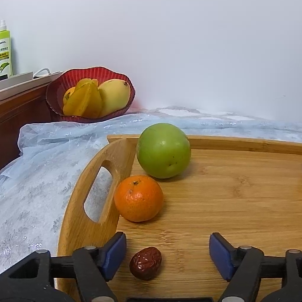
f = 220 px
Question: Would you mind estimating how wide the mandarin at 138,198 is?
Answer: Width-wise, the mandarin at 138,198 comes in at 4.2 centimetres.

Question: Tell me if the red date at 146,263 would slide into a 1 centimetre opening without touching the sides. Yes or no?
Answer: No.

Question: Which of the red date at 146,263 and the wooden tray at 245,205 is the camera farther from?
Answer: Comparing the wooden tray at 245,205 and the red date at 146,263, the more distant object is the wooden tray.

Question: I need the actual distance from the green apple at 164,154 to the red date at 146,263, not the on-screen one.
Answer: The vector from the green apple at 164,154 to the red date at 146,263 has a length of 11.2 centimetres.

